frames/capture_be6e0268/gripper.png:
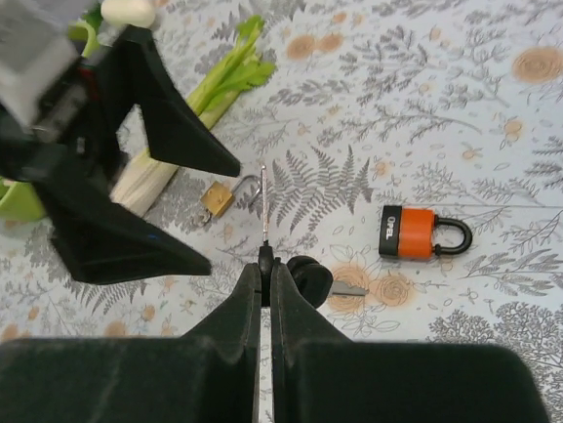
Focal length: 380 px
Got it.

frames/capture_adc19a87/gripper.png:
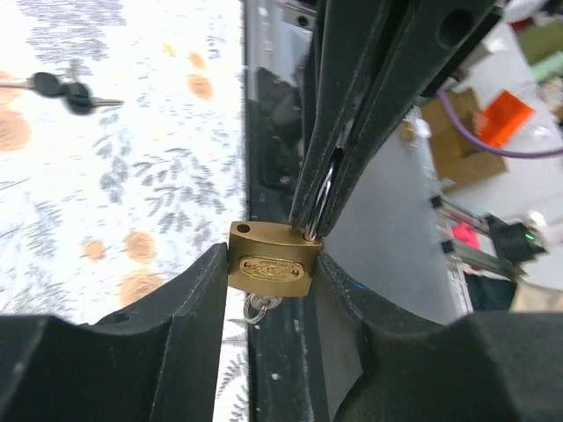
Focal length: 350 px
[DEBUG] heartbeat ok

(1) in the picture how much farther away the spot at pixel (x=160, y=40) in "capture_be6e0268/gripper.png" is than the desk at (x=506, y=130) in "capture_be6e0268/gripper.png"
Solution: 0.305 m.
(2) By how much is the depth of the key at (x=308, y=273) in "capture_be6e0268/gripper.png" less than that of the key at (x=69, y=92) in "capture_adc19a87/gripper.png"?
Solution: 0.134 m.
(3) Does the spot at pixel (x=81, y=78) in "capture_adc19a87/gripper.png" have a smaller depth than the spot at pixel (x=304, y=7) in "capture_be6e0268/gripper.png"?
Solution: Yep.
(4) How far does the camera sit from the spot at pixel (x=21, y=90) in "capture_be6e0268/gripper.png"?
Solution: 0.182 m.
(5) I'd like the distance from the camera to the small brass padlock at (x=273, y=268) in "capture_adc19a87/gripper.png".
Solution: 0.140 m.
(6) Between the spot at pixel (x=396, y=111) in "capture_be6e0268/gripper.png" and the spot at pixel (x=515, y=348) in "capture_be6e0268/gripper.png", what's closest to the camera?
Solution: The spot at pixel (x=515, y=348) in "capture_be6e0268/gripper.png".
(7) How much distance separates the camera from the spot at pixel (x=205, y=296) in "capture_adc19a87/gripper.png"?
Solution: 0.094 m.
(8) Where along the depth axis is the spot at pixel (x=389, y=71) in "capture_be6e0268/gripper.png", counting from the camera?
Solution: 0.418 m.
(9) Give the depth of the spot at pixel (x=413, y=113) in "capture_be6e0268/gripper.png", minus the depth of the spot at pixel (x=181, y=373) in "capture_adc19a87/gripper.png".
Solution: 0.316 m.
